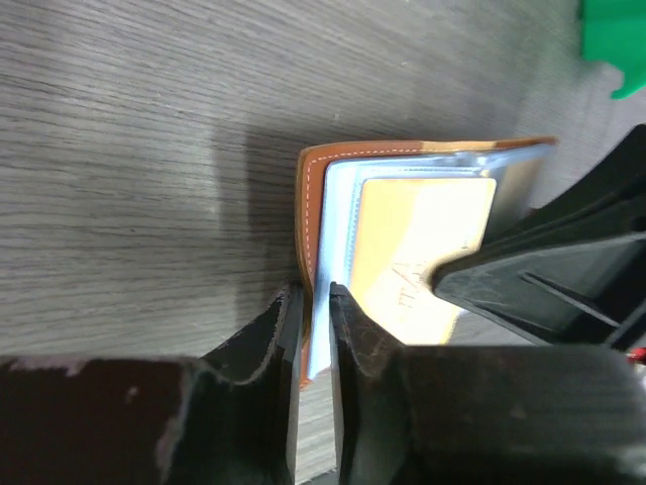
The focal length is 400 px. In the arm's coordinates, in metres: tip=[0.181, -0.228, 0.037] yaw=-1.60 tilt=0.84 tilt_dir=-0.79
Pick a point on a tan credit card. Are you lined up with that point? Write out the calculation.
Tan credit card: at (418, 222)
Where the gripper would land, going straight down: (278, 273)
Error right in the image ≈ 0.040 m
Error up in the image ≈ 0.024 m
Image right, in the arm's axes = (cos(yaw), sin(yaw)) = (cos(-1.60), sin(-1.60)) = (-0.029, -1.000)
Image up, in the arm's axes = (-sin(yaw), cos(yaw)) = (1.000, -0.029)
Move = error right × image right + error up × image up = 0.040 × (-0.029, -1.000) + 0.024 × (1.000, -0.029) = (0.023, -0.041) m
Target = tip + move = (0.181, -0.228) + (0.023, -0.041) = (0.204, -0.269) m
Length of the move = √(0.023² + (-0.041)²) = 0.047 m
Lined up (within 0.02 m)? 0.047 ≥ 0.02, so no
